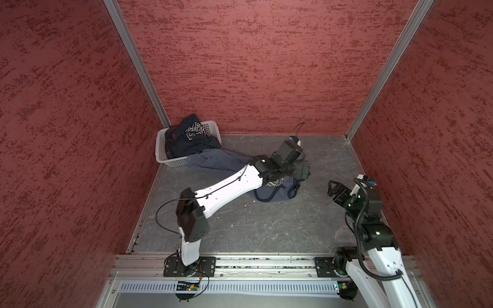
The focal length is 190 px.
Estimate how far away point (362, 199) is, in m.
0.563
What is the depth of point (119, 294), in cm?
70.3
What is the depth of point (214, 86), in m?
0.994
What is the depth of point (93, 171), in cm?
65.6
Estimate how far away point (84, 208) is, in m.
0.621
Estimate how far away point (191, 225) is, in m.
0.449
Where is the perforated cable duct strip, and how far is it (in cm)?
(125, 287), 70.8 cm
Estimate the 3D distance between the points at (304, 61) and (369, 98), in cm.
44.9
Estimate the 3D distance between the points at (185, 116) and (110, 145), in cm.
47.8
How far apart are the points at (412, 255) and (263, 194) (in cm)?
68.0
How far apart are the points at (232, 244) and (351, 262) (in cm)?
45.8
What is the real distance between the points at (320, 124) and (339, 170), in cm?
32.4
